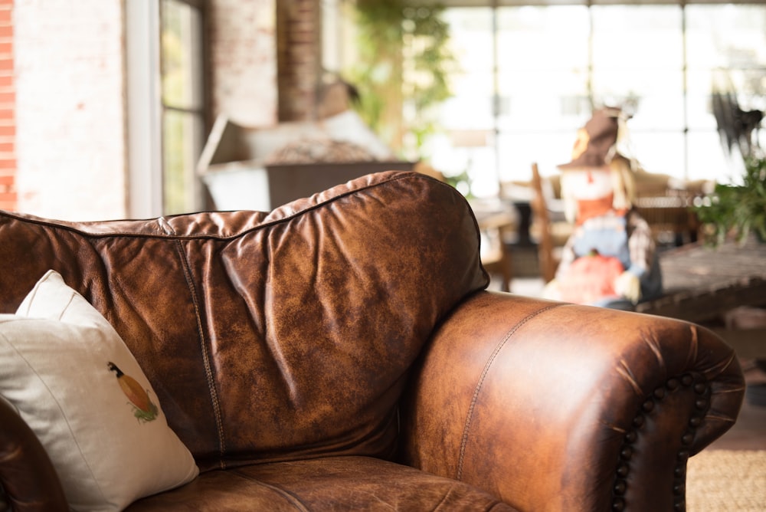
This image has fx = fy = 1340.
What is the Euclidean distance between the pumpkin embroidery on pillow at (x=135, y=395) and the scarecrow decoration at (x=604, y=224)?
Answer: I get 5.6 feet.
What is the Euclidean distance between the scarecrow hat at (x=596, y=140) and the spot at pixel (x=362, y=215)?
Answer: I get 3.9 feet.
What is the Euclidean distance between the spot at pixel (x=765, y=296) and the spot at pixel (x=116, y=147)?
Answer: I get 6.9 feet.
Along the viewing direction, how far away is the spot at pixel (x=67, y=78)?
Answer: Somewhere near 14.1 feet.
